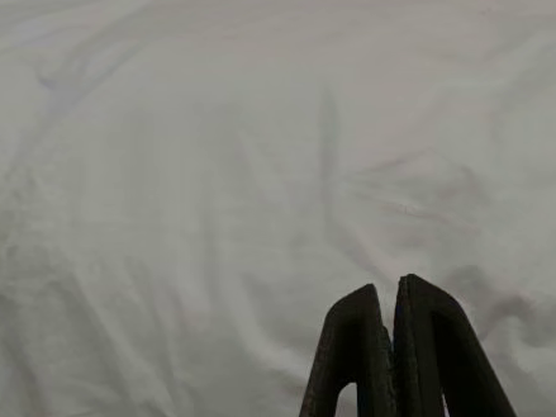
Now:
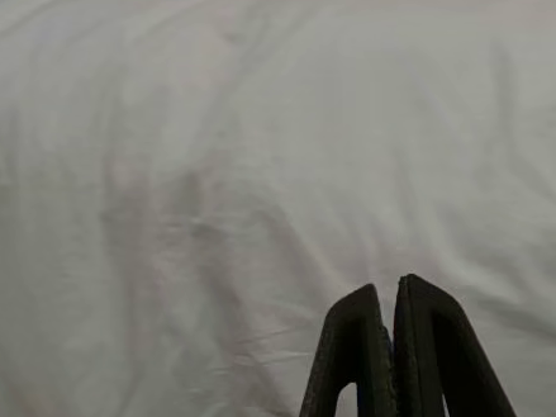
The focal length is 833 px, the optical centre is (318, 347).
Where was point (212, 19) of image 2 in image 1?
[31, 60]
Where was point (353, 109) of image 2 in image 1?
[163, 166]
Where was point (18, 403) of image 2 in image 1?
out of view
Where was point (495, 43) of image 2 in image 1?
[328, 91]
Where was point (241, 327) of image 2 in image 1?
[40, 407]
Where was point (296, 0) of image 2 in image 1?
[123, 40]
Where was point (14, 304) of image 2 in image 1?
out of view
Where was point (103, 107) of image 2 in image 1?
out of view
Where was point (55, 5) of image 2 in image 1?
out of view
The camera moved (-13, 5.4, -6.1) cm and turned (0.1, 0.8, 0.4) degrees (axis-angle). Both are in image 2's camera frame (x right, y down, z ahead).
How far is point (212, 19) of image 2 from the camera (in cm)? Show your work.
Same point in image 1: (31, 60)
Lens distortion: small
Corrected for the turn = (31, 60) rotated by (-0.1, -0.8, -0.4) degrees = (16, 62)
Disparity in x = 16 - 212 = -196 px
Pixels from centre = 16 - 318 = -302 px
Depth = (focal length * move right - pixels from centre * move ahead) / disparity = (833 * (-13) - (-302) * (-6.1)) / (-196) = (-10829 - 1842.2) / (-196) = -12671.2 / (-196) = 64.6 cm
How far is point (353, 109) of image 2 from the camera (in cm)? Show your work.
Same point in image 1: (163, 166)
Lens distortion: small
Corrected for the turn = (163, 166) rotated by (-0.1, -0.8, -0.4) degrees = (150, 168)
Disparity in x = 150 - 353 = -203 px
Pixels from centre = 150 - 318 = -168 px
Depth = (focal length * move right - pixels from centre * move ahead) / disparity = (833 * (-13) - (-168) * (-6.1)) / (-203) = (-10829 - 1024.8) / (-203) = -11853.8 / (-203) = 58.4 cm
